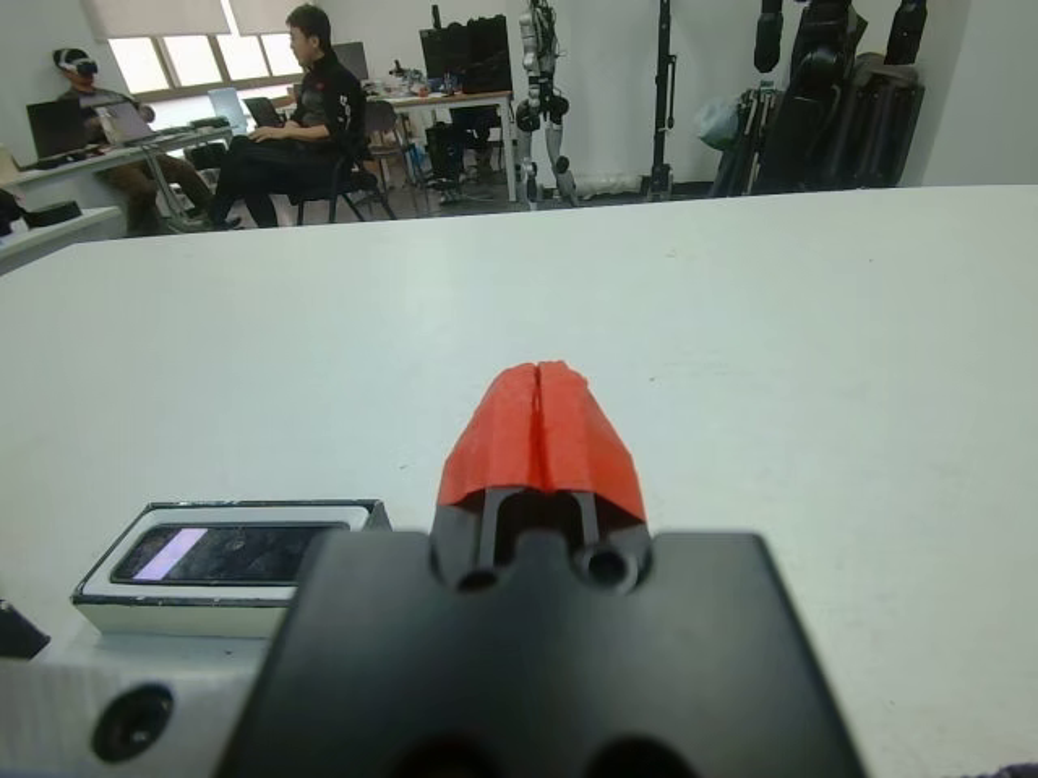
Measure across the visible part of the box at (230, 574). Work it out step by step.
Real size ≈ 5.5 cm
Endpoints: (230, 501), (230, 636)
Apparent size = 636 − 501 = 135 px
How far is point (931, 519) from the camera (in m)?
0.188
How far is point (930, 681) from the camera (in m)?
0.140
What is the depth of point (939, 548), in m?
0.177
